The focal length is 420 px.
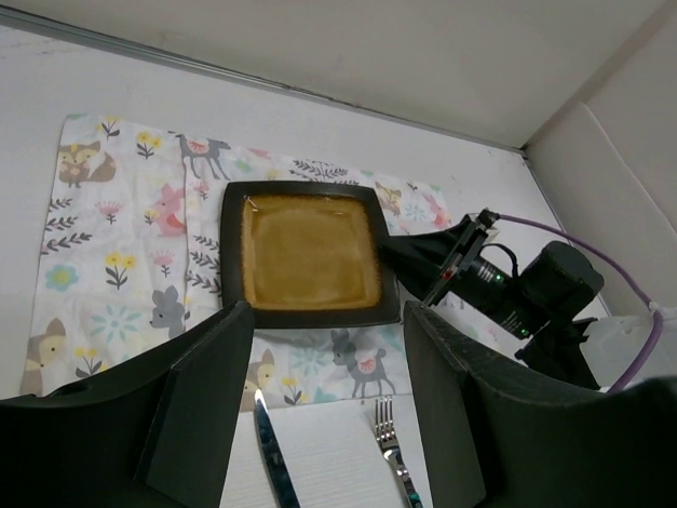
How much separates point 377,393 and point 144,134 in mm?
411

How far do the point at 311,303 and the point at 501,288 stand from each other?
0.711ft

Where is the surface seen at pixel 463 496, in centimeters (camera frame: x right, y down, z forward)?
(2.4, 4.6, 7.8)

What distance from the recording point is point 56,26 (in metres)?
0.540

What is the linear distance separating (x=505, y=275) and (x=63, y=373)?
0.454 m

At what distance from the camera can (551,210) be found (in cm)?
90.1

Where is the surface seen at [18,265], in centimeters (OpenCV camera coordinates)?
(-28.5, 1.0, 37.5)

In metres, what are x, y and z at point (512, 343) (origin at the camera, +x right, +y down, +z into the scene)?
(0.255, 0.131, 0.613)

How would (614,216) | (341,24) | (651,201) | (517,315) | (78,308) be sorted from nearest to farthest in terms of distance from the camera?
1. (78,308)
2. (517,315)
3. (341,24)
4. (651,201)
5. (614,216)

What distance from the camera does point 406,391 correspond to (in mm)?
487

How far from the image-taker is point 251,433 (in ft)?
1.275

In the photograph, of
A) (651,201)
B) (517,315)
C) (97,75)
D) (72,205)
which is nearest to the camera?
(72,205)

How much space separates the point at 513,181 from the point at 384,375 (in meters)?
0.583

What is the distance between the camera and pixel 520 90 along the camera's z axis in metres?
0.856

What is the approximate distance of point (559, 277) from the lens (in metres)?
0.421

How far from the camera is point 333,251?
533 millimetres

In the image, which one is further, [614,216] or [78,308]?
[614,216]

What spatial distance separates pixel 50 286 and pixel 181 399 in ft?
1.218

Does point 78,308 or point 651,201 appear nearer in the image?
point 78,308

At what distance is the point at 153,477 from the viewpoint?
72 millimetres

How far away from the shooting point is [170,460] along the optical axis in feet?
0.256

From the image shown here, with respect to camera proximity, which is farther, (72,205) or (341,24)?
(341,24)

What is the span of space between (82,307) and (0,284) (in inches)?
2.59
